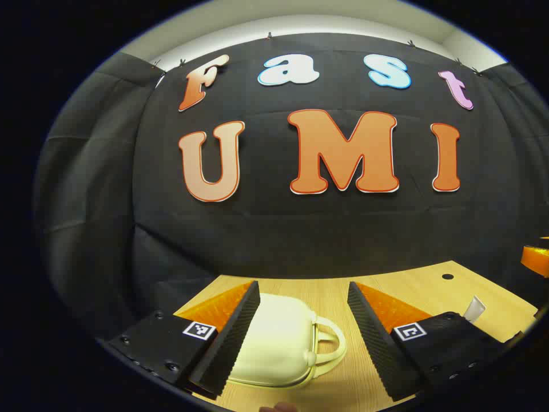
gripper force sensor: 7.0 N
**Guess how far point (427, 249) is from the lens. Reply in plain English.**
The camera sees point (427, 249) at a depth of 48.0 cm.

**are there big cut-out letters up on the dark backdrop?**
Yes, there are.

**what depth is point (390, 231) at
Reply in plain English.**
The picture puts point (390, 231) at a depth of 52.0 cm.

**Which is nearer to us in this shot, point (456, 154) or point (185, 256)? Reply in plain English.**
Of point (456, 154) and point (185, 256), the lower depth value goes to point (456, 154).

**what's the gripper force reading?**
7.0 N

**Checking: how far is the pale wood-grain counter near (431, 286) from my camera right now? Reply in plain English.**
The camera sees the pale wood-grain counter near (431, 286) at a depth of 36.7 cm.

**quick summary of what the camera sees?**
A fisheye view of a black and orange gripper over a wooden tabletop with a pale yellow handled item, facing a black curtain with colourful letters reading "Fast UMI".

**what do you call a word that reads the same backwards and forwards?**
A palindrome

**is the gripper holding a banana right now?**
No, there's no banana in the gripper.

